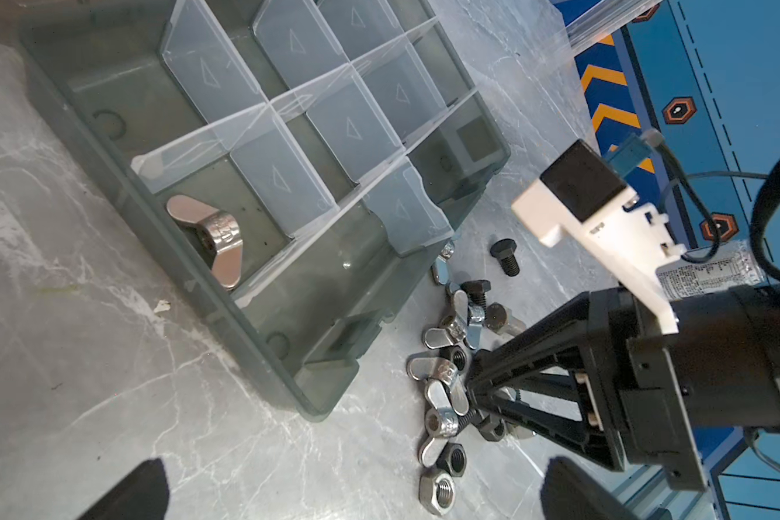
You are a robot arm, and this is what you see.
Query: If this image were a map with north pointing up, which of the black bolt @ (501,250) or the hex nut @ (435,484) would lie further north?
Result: the black bolt
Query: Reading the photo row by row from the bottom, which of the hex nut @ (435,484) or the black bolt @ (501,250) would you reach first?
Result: the hex nut
